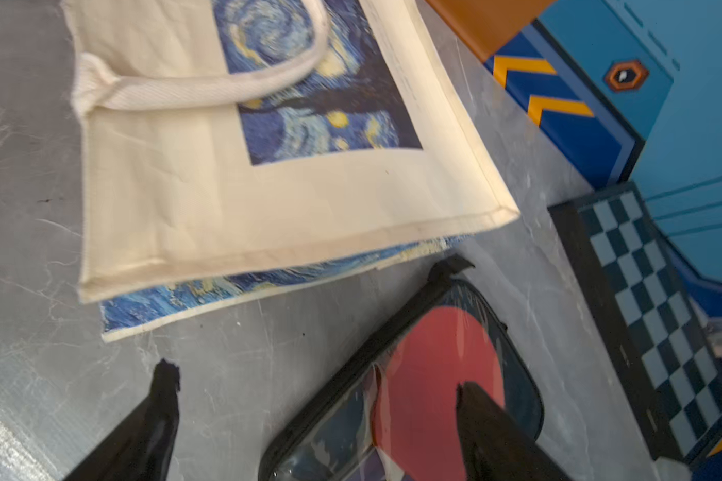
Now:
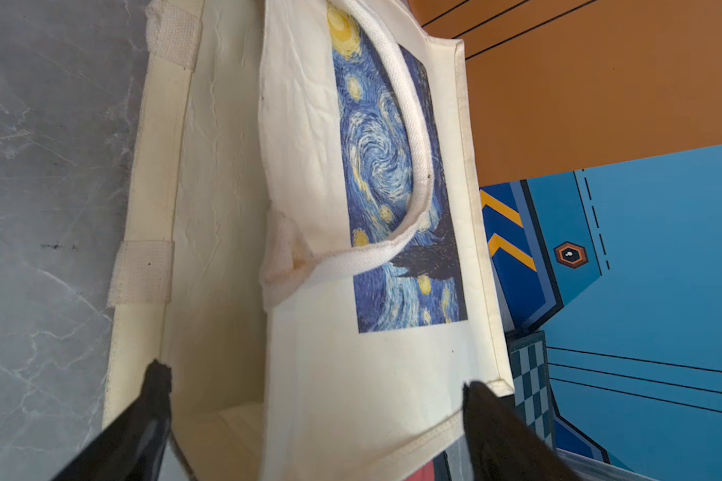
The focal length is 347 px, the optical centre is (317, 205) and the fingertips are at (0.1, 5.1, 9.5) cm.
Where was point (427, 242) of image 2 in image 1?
[342, 85]
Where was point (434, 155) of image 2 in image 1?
[345, 10]
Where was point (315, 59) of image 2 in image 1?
out of view
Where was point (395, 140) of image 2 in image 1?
[287, 9]
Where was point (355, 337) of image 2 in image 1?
[247, 169]
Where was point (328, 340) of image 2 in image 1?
[204, 168]
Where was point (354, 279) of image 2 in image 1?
[243, 125]
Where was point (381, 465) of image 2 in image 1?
[271, 256]
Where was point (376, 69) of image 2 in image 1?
out of view
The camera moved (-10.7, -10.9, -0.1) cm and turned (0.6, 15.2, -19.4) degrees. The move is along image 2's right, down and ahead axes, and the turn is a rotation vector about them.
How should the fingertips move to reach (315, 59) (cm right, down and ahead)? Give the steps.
In image 1: out of view, so can't triangulate
Estimated depth ≈ 22.3 cm
Right of the camera ≈ -0.1 cm
Down from the camera ≈ -8.8 cm
Offset = (right, down, depth) − fingertips = (-0.1, -8.8, 22.3) − (0.1, 5.1, 9.5) = (-0.2, -13.9, 12.8) cm
If I closed now, would that point be between the fingertips? no
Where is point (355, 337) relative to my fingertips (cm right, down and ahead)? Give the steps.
In image 1: (247, 169)
Lens distortion: small
Without the rotation = (247, 169) rotated by (-0.6, -15.2, 19.4) degrees = (163, 130)
Parallax in y = 130 − 337 = -207 px
Pixels from centre = 130 − 205 = -75 px
Depth = (focal length × move down − pixels from centre × move ahead) / parallax = (347 × (-10.9) − (-75) × (-0.1)) / (-207) = (-3782.3 − 7.5) / (-207) = -3789.8 / (-207) = 18.3 cm
Right of the camera ≈ 2.0 cm
Down from the camera ≈ 6.5 cm
Offset = (right, down, depth) − fingertips = (2.0, 6.5, 18.3) − (0.1, 5.1, 9.5) = (1.9, 1.4, 8.8) cm
If I closed now, would that point be between the fingertips? no
